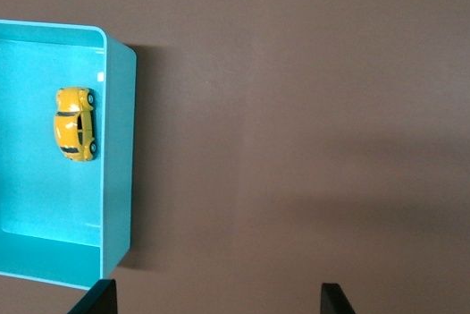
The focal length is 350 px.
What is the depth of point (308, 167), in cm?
47.4
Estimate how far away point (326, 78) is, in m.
0.450
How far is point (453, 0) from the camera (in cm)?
41.4
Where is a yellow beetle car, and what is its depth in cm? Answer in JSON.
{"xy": [72, 118], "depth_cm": 46.6}
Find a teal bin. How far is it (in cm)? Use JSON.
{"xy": [38, 216], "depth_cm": 54.7}
